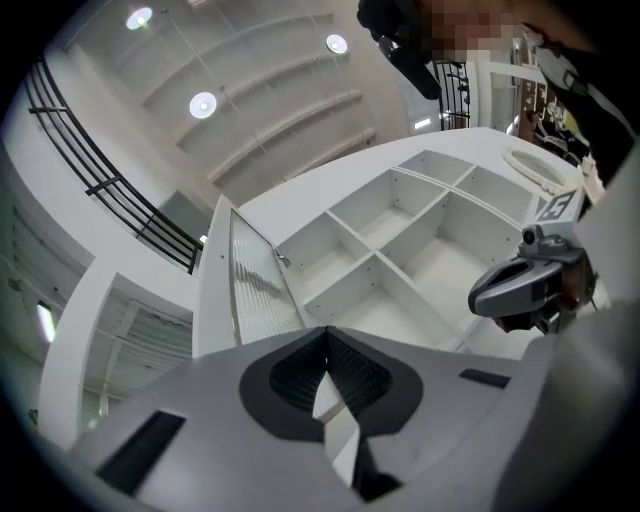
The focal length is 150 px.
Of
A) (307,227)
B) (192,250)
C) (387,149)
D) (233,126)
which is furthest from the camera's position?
(233,126)

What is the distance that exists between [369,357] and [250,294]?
23.5 cm

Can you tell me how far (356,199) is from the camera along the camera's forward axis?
2.207ft

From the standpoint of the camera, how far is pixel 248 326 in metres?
0.18

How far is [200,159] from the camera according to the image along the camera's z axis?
266.4 cm

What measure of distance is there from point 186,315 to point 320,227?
1.57 m

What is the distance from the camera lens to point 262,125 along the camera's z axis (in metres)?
2.89

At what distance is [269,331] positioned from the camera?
0.22m

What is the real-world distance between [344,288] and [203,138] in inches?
174.14

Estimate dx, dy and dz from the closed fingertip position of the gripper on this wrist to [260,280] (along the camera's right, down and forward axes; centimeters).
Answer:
(-14.2, 0.4, 20.1)

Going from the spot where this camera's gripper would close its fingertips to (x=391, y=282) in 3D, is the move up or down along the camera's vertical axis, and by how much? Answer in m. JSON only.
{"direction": "down", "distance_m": 0.037}

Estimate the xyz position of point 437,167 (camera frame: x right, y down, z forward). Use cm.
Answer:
(64.2, -48.5, 64.7)

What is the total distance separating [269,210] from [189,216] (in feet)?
8.47

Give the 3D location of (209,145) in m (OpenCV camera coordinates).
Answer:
(-2.654, -2.576, 2.590)

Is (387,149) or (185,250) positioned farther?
(185,250)

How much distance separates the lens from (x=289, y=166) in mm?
3836

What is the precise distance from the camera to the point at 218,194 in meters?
3.24

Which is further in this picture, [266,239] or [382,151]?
[382,151]

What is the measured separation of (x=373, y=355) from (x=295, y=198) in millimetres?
1426

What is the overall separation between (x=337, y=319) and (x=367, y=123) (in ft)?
18.66

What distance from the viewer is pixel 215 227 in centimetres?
27.1

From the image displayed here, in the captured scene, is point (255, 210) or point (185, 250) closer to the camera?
point (255, 210)

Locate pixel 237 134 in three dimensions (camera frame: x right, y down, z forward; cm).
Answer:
(-202.6, -288.2, 275.9)

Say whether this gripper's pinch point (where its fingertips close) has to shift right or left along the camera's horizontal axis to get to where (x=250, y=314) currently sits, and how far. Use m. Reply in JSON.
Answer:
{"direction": "left", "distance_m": 0.116}

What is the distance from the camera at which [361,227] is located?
2.620 feet

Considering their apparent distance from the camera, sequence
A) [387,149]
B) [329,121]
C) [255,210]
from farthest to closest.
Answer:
[329,121] → [255,210] → [387,149]

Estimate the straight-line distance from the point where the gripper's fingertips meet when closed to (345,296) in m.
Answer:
0.42
